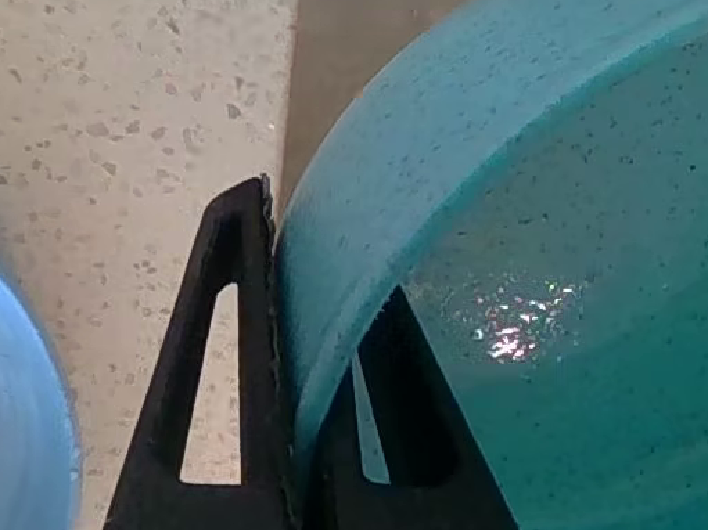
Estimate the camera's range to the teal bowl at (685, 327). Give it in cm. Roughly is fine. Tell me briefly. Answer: Estimated at 16 cm.
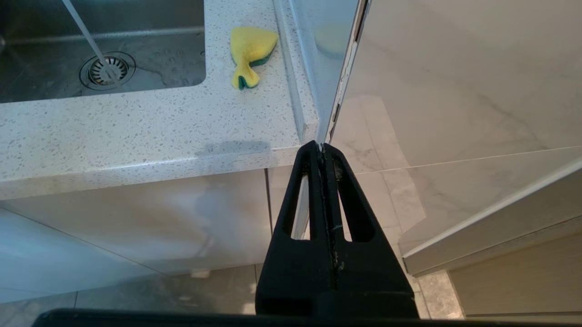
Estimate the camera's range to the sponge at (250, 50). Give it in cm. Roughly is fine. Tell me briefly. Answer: Estimated at 36 cm.
